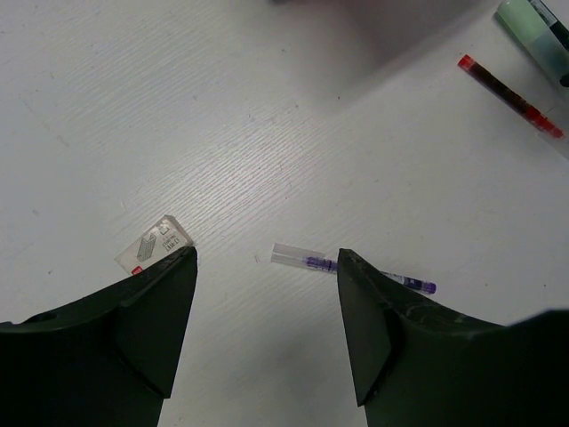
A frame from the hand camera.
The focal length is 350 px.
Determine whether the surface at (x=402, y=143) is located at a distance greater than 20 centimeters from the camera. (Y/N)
Y
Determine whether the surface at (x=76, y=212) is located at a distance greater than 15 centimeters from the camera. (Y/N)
Y
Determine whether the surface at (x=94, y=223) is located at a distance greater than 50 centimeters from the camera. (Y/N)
N
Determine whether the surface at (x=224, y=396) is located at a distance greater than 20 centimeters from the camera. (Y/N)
Y
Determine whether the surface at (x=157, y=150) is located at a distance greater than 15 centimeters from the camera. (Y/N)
Y
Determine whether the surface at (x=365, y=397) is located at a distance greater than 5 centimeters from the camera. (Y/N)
Y
